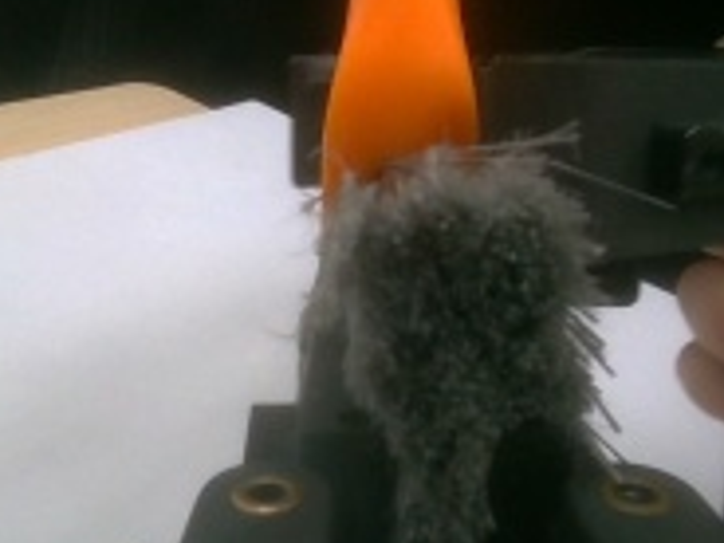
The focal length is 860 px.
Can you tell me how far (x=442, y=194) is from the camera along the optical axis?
77mm

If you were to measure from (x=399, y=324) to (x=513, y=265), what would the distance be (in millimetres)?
12

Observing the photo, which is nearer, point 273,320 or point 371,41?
point 371,41

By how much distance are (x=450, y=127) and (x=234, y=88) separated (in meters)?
1.205

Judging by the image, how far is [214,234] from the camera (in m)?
0.436

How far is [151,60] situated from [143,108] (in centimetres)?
82.1

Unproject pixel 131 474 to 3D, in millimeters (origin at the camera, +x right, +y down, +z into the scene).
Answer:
(-77, 68, 278)

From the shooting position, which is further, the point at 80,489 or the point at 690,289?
the point at 80,489

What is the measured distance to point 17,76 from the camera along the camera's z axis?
148.6cm

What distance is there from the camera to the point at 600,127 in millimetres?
118

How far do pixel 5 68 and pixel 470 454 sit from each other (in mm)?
1587

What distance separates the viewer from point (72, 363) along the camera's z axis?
0.319 m

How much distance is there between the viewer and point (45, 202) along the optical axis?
42.0 cm

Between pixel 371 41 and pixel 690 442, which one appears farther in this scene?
pixel 690 442

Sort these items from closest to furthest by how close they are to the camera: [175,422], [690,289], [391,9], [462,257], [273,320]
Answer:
[462,257] → [391,9] → [690,289] → [175,422] → [273,320]

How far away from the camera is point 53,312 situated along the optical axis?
34.3 centimetres

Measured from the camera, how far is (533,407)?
0.079m

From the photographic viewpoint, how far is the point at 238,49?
1247 mm

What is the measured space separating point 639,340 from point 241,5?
3.047 ft

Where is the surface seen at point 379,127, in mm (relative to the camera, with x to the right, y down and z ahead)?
(2, -18, 108)

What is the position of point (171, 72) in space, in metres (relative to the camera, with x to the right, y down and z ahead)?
(-0.305, -0.315, 1.356)

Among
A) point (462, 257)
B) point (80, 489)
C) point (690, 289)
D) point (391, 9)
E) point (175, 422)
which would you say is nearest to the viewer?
point (462, 257)

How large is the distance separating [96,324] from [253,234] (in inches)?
4.80
